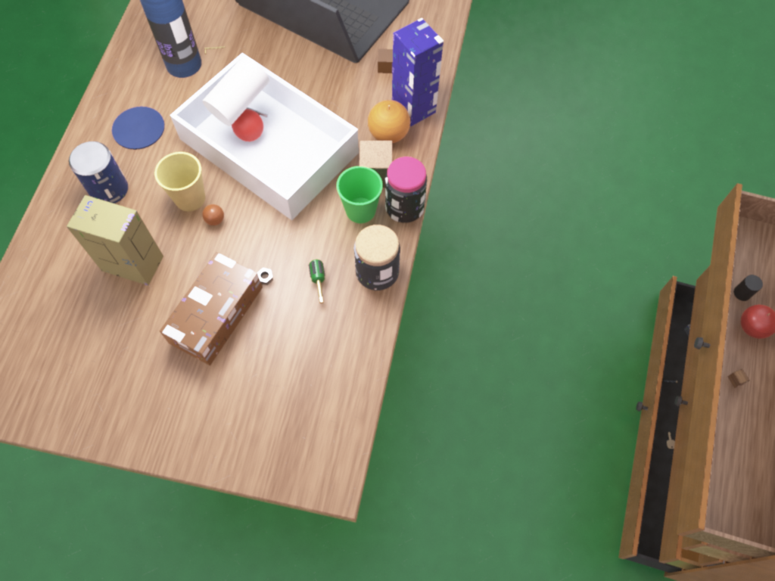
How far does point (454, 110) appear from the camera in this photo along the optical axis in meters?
2.51

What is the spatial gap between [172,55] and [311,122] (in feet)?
1.02

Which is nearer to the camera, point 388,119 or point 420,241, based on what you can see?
point 388,119

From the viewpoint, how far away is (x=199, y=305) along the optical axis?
1.22 meters

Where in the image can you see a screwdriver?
(317, 275)

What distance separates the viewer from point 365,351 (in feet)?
4.11

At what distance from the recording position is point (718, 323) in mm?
1547

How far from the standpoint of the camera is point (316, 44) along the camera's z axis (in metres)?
1.54

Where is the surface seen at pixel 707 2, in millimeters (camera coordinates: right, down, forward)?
(1221, -1100, 2735)

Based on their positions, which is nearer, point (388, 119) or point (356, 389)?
point (356, 389)

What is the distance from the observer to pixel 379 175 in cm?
135.5

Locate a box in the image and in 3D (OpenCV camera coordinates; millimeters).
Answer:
(416,69), at (53, -404, 1308)

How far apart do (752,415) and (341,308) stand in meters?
0.95

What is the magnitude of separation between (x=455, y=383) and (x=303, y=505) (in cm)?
100.7

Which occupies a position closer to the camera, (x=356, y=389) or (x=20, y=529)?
(x=356, y=389)

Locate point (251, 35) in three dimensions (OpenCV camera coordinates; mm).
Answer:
(-295, -553, 1555)

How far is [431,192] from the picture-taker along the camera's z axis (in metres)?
2.37

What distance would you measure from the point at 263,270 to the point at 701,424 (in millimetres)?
949

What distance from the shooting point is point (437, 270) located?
2245 millimetres
